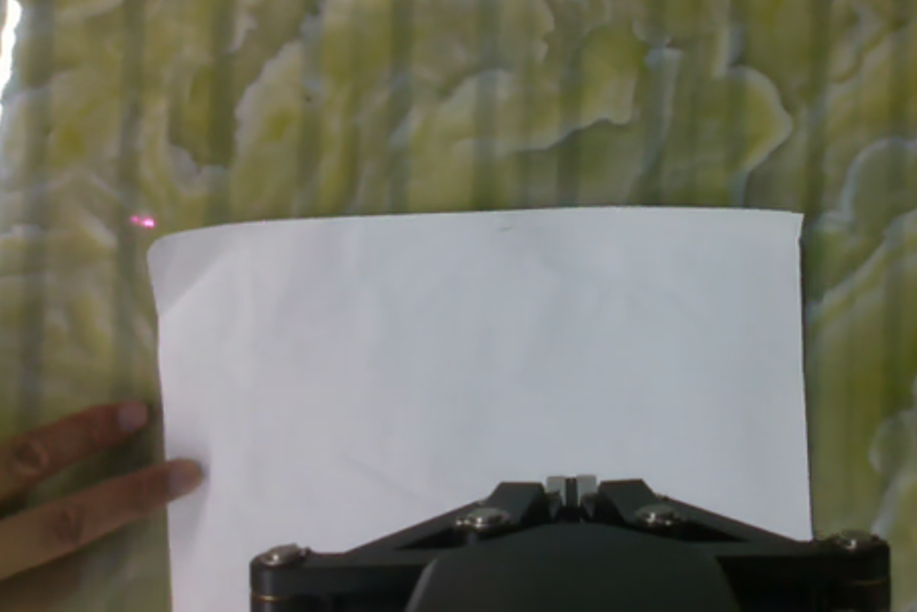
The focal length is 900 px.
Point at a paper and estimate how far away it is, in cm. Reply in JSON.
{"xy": [417, 359], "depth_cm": 41.7}
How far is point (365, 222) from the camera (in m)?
0.417
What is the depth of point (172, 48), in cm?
41.2
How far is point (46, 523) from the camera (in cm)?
34.1
